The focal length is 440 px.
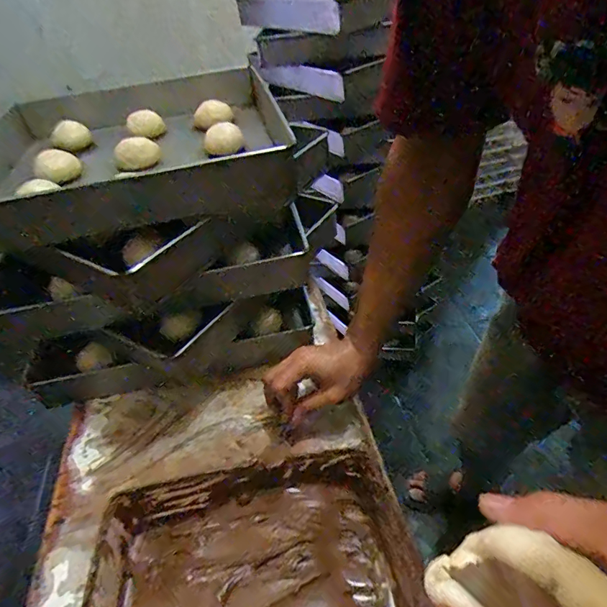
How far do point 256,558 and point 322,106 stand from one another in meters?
0.880

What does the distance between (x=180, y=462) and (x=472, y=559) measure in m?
0.430

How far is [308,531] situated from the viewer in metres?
0.449

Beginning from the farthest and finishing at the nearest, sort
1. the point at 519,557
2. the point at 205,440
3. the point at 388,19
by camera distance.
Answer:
1. the point at 388,19
2. the point at 205,440
3. the point at 519,557

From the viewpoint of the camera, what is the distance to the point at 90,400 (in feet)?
2.061

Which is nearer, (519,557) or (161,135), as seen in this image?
(519,557)

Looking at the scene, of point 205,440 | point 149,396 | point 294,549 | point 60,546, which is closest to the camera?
point 294,549

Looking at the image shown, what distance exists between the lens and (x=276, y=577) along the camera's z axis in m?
0.418

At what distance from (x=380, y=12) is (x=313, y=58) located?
16.7 centimetres

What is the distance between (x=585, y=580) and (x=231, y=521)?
1.207 ft

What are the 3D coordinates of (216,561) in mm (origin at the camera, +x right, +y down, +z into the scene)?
(-85, 253, 433)

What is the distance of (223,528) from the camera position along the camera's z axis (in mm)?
460

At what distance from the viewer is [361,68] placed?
96.6 centimetres

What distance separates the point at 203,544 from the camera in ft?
1.478

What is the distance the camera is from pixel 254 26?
3.074 ft

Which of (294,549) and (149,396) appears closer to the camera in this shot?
(294,549)

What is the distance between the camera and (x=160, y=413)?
61.4cm

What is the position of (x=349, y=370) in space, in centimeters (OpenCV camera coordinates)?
(5.4, 7.9, 52.7)

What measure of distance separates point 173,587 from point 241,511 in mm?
90

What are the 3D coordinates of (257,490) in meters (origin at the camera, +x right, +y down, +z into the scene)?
(-0.050, 0.205, 0.483)

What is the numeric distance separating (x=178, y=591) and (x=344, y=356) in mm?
290

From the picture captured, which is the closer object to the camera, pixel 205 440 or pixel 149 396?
pixel 205 440

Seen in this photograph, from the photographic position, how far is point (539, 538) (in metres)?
0.186
